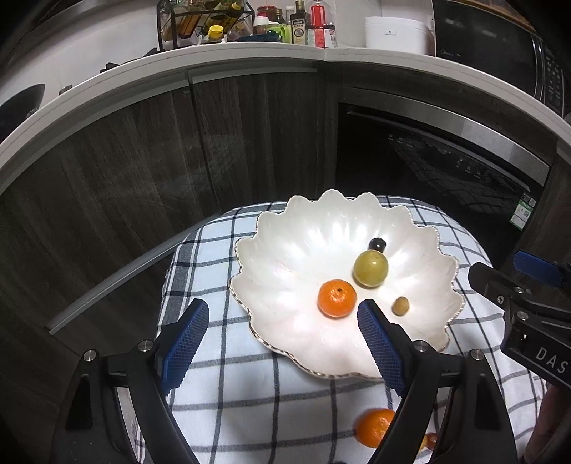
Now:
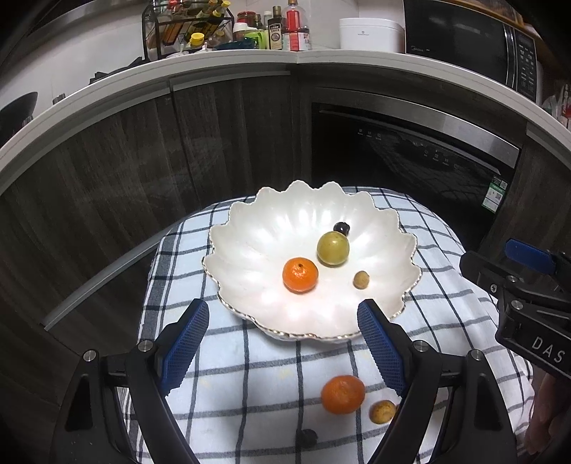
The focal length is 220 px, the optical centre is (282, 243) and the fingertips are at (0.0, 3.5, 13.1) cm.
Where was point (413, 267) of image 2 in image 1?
[454, 294]
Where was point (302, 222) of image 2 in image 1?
[335, 236]
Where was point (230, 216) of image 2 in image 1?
[258, 228]
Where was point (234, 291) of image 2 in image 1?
[264, 316]
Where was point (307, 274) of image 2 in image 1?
[346, 299]
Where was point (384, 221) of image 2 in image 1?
[423, 240]
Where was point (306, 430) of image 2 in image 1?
[337, 462]
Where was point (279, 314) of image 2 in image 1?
[314, 344]
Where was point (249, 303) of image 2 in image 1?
[280, 330]
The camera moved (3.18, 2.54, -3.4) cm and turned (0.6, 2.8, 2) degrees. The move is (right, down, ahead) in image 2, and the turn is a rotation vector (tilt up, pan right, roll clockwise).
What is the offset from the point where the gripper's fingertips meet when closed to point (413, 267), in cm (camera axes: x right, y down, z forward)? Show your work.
Match in image 1: (454, 294)
Lens distortion: too large to triangulate
Depth ≈ 23.8 cm
Right of the camera ≈ 16.2 cm
Down from the camera ≈ 3.0 cm
Offset = (right, down, depth) - fingertips = (16.2, 3.0, 23.8) - (0.0, 3.5, 13.1) = (16.2, -0.5, 10.7) cm
Between the fingers? no
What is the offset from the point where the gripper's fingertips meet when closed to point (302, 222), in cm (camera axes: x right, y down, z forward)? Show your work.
Match in image 1: (335, 236)
Lens distortion: small
Without the rotation = (335, 236) rotated by (-0.6, -2.8, -2) degrees = (324, 237)
Shift in x = 324 - 302 = 22 px
Pixels from centre = 324 - 282 = 42 px
Depth = (focal length × move right - pixels from centre × move ahead) / shift = (220 × 3.18 - 42 × (-3.4)) / 22 = (699.6 - (-142.8)) / 22 = 842.4 / 22 = 38.3 cm
Right of the camera = (x - centre x) × depth / focal length = (302 - 282) × 38.3 / 220 = 3.5 cm
Down from the camera = (y - centre y) × depth / focal length = (222 - 243) × 38.3 / 220 = -3.7 cm
Offset = (right, down, depth) - fingertips = (3.5, -3.7, 38.3) - (0.0, 3.5, 13.1) = (3.5, -7.2, 25.2) cm
Between the fingers? no
